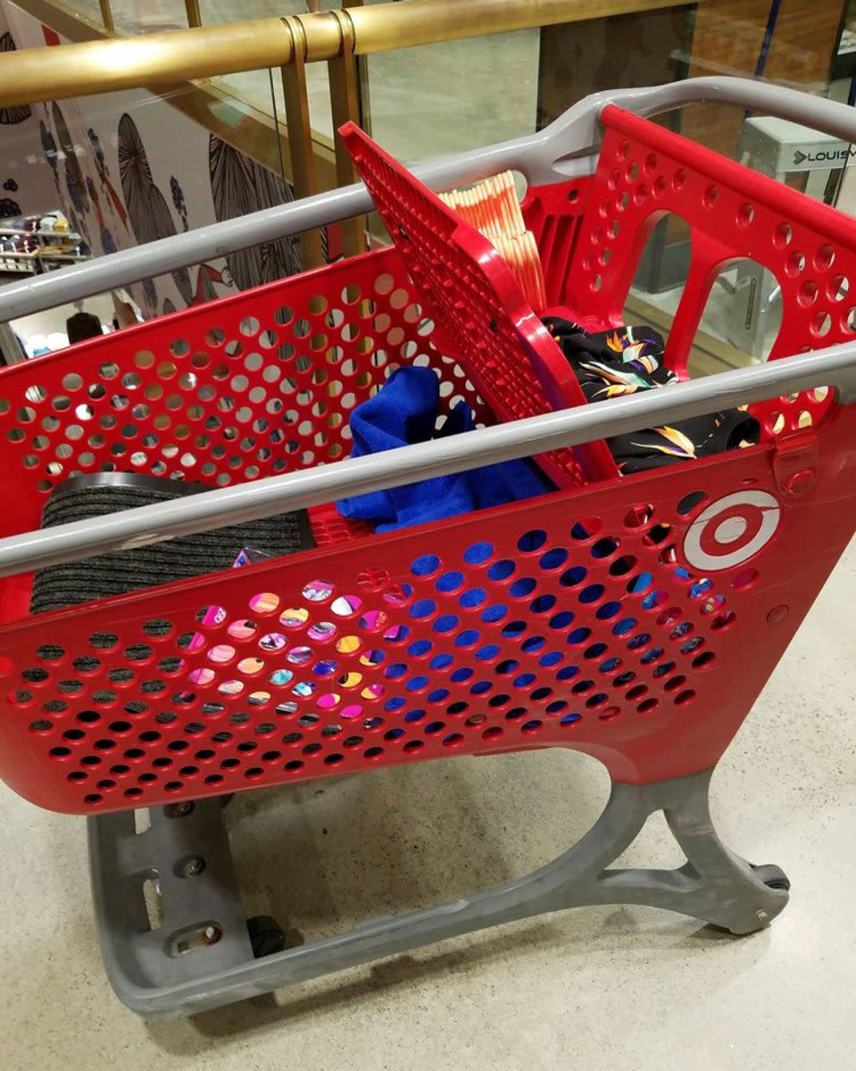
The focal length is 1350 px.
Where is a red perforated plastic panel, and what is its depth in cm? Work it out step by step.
Location: (477, 306)
Edges: (348, 123), (599, 477)
Span in the image = √((599 - 348)² + (477 - 123)²) = 434 px
Physical span ≈ 44.0 cm
Depth = focal length · physical span / span in the image = 1350 · 44.0 / 434 = 136.9 cm
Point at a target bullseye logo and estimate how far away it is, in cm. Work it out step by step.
Location: (732, 530)
Edges: (686, 559), (777, 502)
Span in the image = √((777 - 686)² + (559 - 502)²) = 107 px
Physical span ≈ 10.6 cm
Depth = focal length · physical span / span in the image = 1350 · 10.6 / 107 = 133.7 cm
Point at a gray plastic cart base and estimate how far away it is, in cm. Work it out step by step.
Location: (223, 942)
Edges: (100, 925), (775, 867)
Span in the image = √((775 - 100)² + (925 - 867)²) = 677 px
Physical span ≈ 82.3 cm
Depth = focal length · physical span / span in the image = 1350 · 82.3 / 677 = 164.1 cm
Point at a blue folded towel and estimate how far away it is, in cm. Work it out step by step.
Location: (418, 424)
Edges: (352, 413), (529, 497)
Span in the image = √((529 - 352)² + (497 - 413)²) = 196 px
Physical span ≈ 23.9 cm
Depth = focal length · physical span / span in the image = 1350 · 23.9 / 196 = 164.6 cm
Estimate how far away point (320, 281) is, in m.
1.663
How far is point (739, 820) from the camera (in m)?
1.870
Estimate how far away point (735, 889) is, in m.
1.673
